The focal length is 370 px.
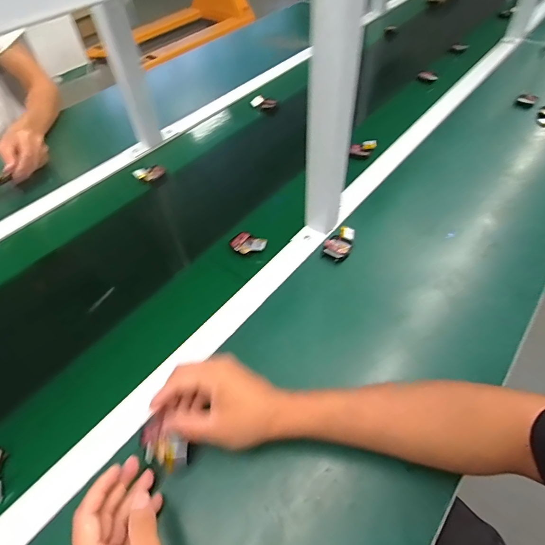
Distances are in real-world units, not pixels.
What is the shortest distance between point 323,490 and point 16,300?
680 mm

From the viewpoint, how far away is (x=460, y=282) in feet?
1.699

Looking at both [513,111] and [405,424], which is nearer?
[405,424]

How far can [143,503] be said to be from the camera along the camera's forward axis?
0.317 meters

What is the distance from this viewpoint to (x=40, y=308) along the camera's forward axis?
2.532 feet

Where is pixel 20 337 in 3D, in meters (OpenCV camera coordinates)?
(-0.485, 0.124, 0.713)

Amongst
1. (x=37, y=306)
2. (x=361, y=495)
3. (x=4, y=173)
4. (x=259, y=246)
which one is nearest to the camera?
(x=361, y=495)

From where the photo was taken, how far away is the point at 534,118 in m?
0.748

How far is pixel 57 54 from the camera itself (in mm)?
2031

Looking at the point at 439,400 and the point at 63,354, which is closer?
the point at 439,400

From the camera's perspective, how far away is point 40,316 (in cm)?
76.7

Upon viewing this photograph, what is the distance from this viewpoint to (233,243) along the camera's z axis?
23.03 inches

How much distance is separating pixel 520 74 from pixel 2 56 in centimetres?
122.5

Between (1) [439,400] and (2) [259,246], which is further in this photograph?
(2) [259,246]

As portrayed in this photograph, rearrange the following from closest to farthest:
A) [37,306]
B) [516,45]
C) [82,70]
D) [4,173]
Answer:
[4,173], [37,306], [516,45], [82,70]

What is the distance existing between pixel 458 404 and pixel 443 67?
993 mm

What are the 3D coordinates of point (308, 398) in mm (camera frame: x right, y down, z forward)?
(35, 122, 359)

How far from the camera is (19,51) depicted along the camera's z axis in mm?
821

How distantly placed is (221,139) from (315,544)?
78.3cm

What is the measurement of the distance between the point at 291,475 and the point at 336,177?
0.376 m

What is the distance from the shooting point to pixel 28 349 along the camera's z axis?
71.9 centimetres

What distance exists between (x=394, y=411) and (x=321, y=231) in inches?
12.22

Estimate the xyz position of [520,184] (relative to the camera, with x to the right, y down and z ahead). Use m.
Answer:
(0.430, -0.154, 0.644)
